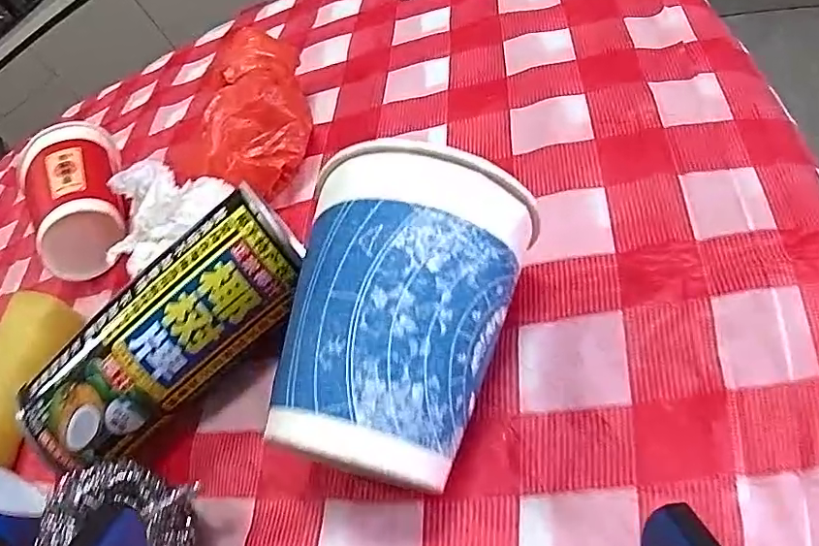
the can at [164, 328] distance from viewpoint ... 19.8 centimetres
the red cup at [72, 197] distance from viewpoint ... 28.2 centimetres
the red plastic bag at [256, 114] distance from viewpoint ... 25.4 centimetres
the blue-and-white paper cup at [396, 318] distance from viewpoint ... 14.7 centimetres
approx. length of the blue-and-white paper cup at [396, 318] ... 8.8 centimetres
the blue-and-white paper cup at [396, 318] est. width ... 5.7 centimetres
